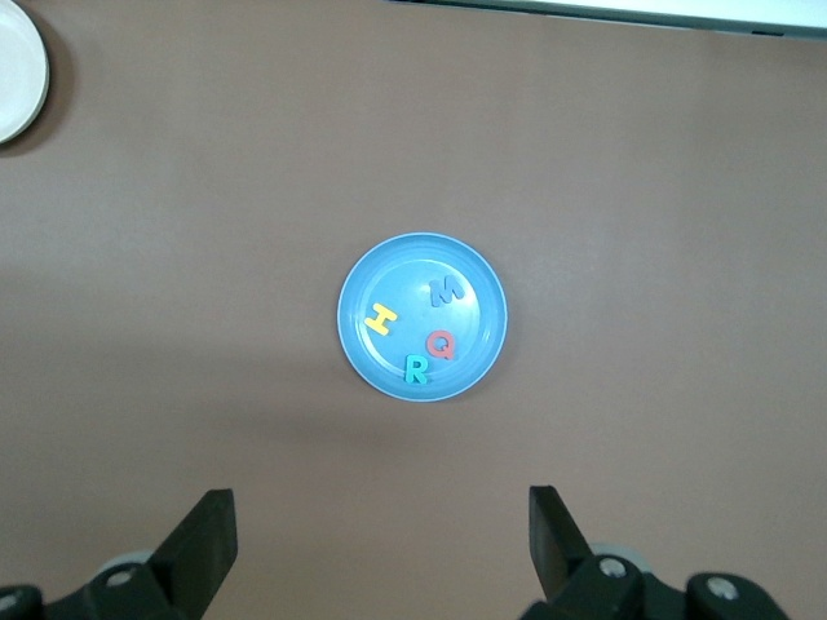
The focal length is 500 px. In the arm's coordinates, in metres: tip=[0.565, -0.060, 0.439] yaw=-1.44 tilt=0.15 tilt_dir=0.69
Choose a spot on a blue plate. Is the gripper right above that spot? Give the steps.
Blue plate: at (423, 313)
Going straight down, the gripper lands at: (432, 364)
Gap right in the image: about -0.010 m
Gap up in the image: about 0.061 m
Image right, in the arm's axes = (cos(yaw), sin(yaw)) = (cos(-1.44), sin(-1.44)) = (0.130, -0.991)
Image up, in the arm's axes = (-sin(yaw), cos(yaw)) = (0.991, 0.130)
Move = gap right * image right + gap up * image up = -0.010 * (0.130, -0.991) + 0.061 * (0.991, 0.130) = (0.059, 0.018) m
New position = tip + move = (0.565, -0.060) + (0.059, 0.018) = (0.624, -0.042) m
Distance to move = sqrt(0.059^2 + 0.018^2) = 0.062 m
Lined up (within 0.02 m)? 0.062 >= 0.02, so no
